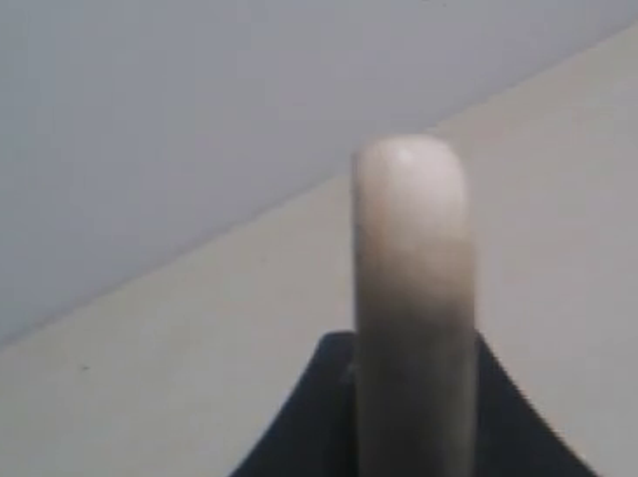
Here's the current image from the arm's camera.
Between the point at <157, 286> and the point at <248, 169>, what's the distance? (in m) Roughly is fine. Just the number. 0.09
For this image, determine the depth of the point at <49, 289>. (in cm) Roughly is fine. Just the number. 54
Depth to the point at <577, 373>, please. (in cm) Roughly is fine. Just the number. 35
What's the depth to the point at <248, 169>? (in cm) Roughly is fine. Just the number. 53
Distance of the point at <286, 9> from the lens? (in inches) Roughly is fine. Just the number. 19
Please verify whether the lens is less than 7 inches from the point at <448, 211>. yes
